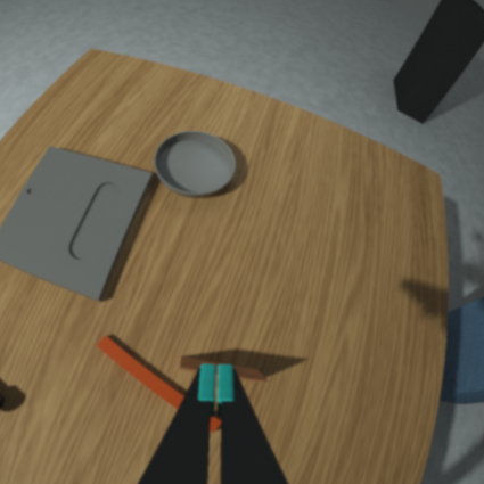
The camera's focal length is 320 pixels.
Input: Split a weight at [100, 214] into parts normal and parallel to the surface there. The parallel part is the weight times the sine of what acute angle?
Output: 0°
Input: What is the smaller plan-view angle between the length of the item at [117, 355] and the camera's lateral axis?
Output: 33°
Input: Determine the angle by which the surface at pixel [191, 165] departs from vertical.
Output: 90°
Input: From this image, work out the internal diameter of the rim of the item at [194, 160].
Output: 4.6 in
